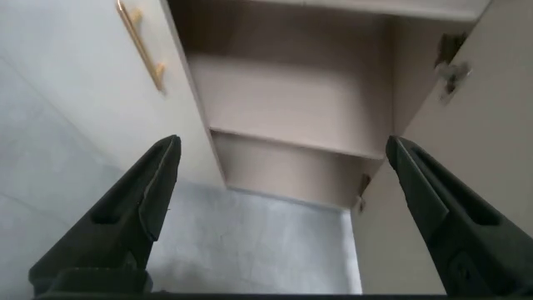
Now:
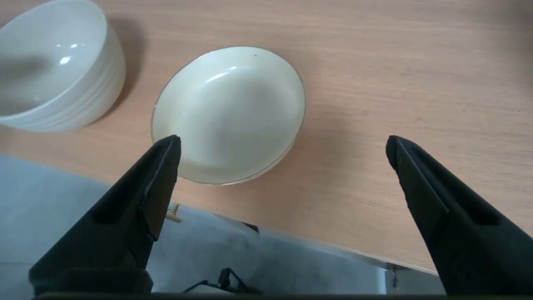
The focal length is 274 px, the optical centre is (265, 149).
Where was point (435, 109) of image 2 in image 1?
out of view
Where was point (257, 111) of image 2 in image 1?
out of view
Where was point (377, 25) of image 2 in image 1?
out of view
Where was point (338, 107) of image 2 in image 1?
out of view
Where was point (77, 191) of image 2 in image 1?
[33, 112]
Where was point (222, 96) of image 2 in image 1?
out of view
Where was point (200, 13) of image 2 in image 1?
out of view
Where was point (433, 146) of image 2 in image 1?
out of view
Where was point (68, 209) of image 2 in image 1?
[20, 130]
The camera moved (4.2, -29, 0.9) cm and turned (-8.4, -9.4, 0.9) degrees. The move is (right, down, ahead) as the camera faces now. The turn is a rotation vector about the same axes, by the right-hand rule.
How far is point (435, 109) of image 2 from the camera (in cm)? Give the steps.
Same point in image 1: out of view, so can't triangulate
Depth by eye: about 22.9 cm
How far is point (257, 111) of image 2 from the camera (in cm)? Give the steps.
Same point in image 1: out of view, so can't triangulate
Depth by eye: about 26.4 cm
